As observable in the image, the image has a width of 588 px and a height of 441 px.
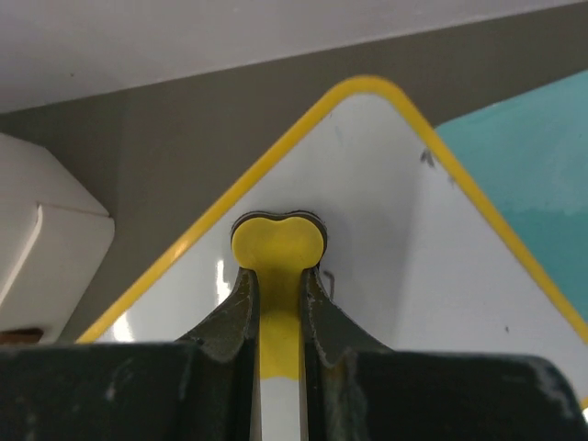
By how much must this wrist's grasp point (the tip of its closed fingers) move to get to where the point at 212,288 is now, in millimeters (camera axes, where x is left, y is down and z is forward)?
(32, 9, 11)

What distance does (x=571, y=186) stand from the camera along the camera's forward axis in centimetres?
21.9

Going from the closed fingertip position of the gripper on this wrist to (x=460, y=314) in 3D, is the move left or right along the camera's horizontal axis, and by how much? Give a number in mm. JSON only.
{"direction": "right", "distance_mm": 82}

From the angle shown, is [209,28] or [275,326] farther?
[209,28]

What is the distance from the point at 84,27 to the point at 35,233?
0.597 ft

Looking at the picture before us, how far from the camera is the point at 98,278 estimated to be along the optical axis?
14.56 inches

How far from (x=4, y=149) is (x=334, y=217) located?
38.4 cm

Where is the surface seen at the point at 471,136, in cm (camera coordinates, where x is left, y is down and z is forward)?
(-12.1, -6.0, 24.4)

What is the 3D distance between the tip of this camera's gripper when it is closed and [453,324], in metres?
0.09

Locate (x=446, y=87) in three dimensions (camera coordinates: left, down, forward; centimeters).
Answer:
(-10.9, -9.8, 25.7)

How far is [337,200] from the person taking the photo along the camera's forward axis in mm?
146

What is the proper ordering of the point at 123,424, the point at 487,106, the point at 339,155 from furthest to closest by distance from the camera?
the point at 487,106 > the point at 339,155 > the point at 123,424

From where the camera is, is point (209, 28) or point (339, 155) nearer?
point (339, 155)

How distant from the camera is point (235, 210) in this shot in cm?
14.8

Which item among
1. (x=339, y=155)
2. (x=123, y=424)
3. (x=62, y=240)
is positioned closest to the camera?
(x=123, y=424)

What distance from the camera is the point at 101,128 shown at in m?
0.40

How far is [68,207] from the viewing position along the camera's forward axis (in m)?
0.34

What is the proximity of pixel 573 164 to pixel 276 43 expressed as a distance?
238 millimetres

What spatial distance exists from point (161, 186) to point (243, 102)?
0.12 meters

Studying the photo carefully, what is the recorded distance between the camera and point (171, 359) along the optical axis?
0.106 feet

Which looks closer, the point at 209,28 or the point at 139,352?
the point at 139,352

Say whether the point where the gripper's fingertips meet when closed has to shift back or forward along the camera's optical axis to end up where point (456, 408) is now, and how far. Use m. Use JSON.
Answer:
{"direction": "back", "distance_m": 0.116}

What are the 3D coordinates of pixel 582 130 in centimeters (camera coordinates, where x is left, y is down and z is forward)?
(-17.8, -5.7, 22.0)

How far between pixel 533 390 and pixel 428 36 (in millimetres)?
291

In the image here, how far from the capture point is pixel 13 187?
1.024 ft

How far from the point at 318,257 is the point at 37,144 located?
1.547 ft

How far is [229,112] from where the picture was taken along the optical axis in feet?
1.09
